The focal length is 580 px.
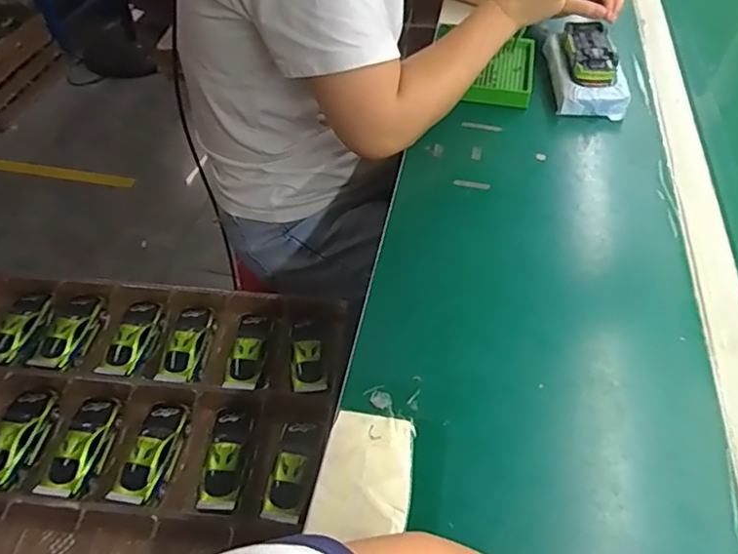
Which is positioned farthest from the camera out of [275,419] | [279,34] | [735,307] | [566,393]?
[275,419]

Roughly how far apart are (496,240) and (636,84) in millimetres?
359

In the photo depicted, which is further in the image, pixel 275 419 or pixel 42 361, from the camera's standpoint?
pixel 42 361

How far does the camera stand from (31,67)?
86.32 inches

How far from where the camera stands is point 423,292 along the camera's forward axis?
547 mm

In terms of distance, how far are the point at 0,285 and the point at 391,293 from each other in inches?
29.28

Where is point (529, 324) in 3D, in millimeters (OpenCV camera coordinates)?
(145, 43, 528)

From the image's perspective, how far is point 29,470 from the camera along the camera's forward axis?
0.68 m

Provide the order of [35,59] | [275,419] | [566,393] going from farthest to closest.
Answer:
[35,59] → [275,419] → [566,393]

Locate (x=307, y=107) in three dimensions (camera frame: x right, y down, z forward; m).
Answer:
(-0.079, -0.217, 0.748)

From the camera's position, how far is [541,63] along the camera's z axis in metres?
0.77

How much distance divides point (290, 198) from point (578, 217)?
394 millimetres

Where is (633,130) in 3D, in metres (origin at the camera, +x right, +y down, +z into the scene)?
(0.324, -0.180, 0.719)

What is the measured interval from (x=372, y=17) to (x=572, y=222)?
0.29 metres

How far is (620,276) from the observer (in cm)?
56.1

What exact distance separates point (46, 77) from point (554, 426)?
2.43 meters

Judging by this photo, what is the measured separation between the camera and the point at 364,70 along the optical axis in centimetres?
61.3

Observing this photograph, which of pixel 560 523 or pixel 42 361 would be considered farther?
pixel 42 361

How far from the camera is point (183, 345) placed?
760 mm

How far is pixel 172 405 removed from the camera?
2.397 ft

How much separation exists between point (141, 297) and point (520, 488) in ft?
1.99

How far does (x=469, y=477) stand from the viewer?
434mm
